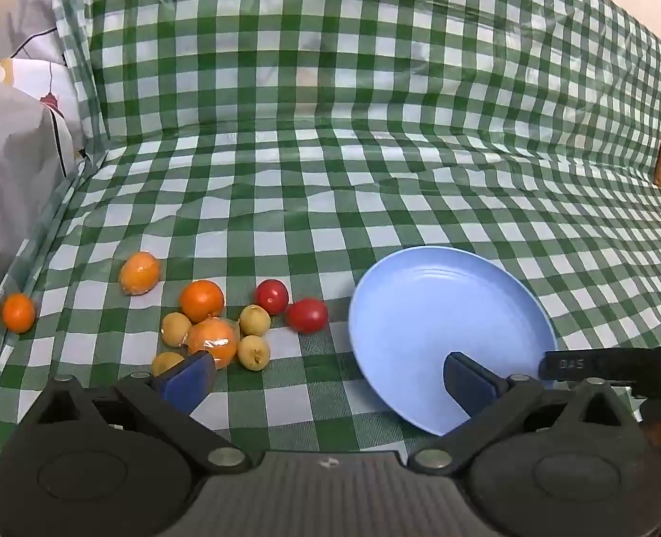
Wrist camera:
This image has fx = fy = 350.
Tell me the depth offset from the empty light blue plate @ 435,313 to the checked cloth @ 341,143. 18.9 centimeters.
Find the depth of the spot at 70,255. 31.1 centimeters.
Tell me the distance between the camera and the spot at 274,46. 45.0 centimeters.
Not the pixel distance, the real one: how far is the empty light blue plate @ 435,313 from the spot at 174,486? 30.0 centimeters.
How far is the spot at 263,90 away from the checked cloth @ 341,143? 15.0 centimeters.
